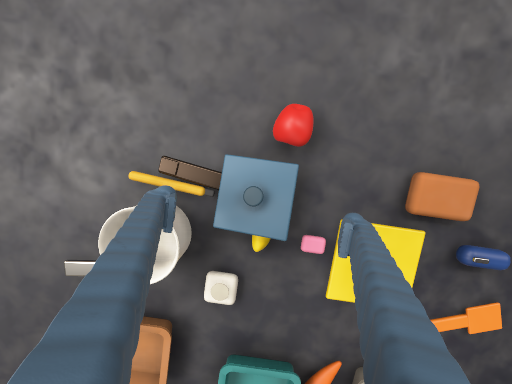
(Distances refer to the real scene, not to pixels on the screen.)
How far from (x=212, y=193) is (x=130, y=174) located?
12.2 cm

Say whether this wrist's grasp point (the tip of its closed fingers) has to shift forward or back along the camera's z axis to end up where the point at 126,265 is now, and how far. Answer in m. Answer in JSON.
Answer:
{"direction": "back", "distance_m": 0.191}

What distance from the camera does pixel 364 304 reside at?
134mm

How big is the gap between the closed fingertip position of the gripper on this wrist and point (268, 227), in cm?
5.5

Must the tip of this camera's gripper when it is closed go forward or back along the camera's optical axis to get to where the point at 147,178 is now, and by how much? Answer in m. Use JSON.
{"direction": "forward", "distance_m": 0.069}

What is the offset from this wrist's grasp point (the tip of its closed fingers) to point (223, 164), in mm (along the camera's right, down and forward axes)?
(-49, -71, 66)

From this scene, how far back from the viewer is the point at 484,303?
1.324 ft

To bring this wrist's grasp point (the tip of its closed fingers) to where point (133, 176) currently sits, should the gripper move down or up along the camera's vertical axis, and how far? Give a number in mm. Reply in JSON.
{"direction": "up", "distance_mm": 54}

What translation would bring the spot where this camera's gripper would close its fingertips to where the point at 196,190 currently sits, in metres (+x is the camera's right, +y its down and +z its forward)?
(-0.089, -0.034, 0.070)

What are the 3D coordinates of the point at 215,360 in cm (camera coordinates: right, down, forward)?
(-6.7, 28.1, 42.3)

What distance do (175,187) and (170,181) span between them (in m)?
0.01

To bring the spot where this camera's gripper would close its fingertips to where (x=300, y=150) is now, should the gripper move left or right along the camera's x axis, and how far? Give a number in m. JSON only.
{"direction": "right", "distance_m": 0.063}

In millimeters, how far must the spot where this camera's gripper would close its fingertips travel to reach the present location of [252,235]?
83

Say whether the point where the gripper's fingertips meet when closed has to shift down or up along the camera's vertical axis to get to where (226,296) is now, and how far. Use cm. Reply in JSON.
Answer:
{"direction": "down", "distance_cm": 12.6}

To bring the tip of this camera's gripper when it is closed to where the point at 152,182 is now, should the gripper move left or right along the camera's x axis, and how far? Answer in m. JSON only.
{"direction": "left", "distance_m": 0.154}

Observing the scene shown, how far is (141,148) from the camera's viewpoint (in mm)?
377

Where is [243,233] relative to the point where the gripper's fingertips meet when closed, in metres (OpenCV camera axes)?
(-0.022, 0.033, 0.091)

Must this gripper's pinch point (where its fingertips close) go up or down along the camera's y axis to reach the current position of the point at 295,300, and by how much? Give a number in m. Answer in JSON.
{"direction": "down", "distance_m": 0.142}

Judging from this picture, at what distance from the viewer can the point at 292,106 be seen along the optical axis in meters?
0.34
